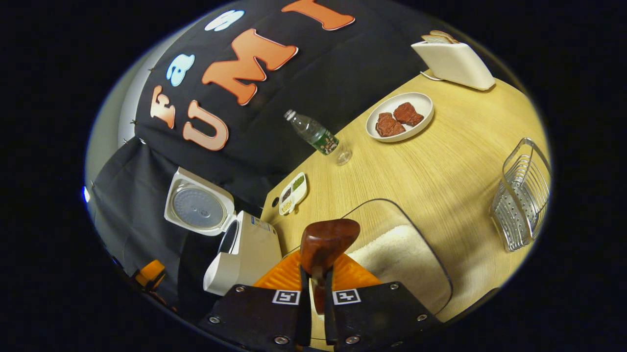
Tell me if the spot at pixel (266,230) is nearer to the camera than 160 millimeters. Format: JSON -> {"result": false}
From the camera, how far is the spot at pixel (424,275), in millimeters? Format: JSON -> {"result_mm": 129}
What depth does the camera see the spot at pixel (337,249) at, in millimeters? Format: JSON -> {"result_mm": 80}
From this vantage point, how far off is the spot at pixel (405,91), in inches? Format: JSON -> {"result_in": 15.5}
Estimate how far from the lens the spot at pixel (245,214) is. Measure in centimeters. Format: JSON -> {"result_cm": 40.1}
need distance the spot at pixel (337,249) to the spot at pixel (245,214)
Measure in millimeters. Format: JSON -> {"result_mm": 389}
